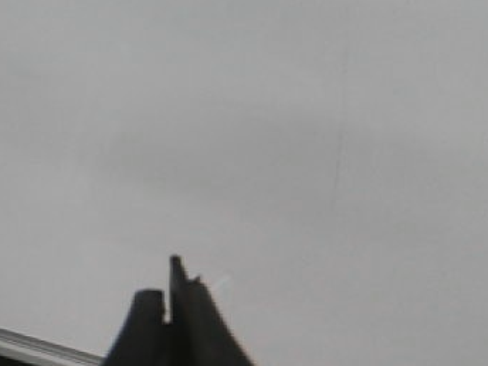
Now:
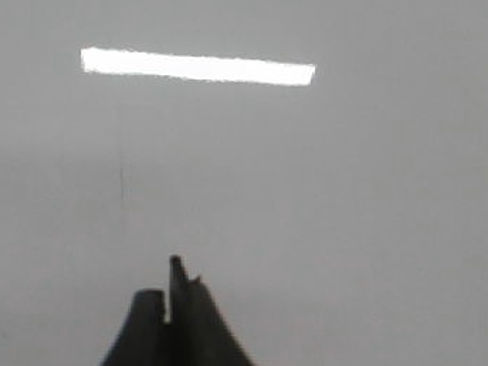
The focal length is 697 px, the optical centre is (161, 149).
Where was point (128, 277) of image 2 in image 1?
[331, 248]
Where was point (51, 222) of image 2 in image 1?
[273, 194]
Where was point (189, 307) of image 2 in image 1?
on the gripper
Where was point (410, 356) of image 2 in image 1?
out of view
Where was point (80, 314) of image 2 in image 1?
[286, 267]
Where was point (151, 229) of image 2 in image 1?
[356, 214]
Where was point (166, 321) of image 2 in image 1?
on the gripper
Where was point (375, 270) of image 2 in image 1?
out of view
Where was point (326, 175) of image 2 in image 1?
out of view
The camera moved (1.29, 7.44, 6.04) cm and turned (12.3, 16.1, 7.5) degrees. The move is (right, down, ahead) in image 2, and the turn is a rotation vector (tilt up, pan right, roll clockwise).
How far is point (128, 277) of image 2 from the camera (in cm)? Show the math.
Same point in image 1: (331, 248)
Lens distortion: small
With the camera's turn undone = (331, 248) rotated by (-12.3, -16.1, -7.5) degrees = (157, 392)
Parallax in y = 392 - 277 = 115 px
Pixels from centre = 392 - 149 = 243 px
Depth = (focal length × move down - pixels from centre × move ahead) / parallax = (697 × 7.44 - 243 × 6.04) / 115 = (5185.68 - 1467.72) / 115 = 3717.96 / 115 = 32.3 cm
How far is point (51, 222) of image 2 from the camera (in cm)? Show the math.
Same point in image 1: (273, 194)
Lens distortion: small
With the camera's turn undone = (273, 194) rotated by (-12.3, -16.1, -7.5) degrees = (91, 346)
Parallax in y = 346 - 222 = 124 px
Pixels from centre = 346 - 149 = 197 px
Depth = (focal length × move down - pixels from centre × move ahead) / parallax = (697 × 7.44 - 197 × 6.04) / 124 = (5185.68 - 1189.88) / 124 = 3995.8 / 124 = 32.2 cm
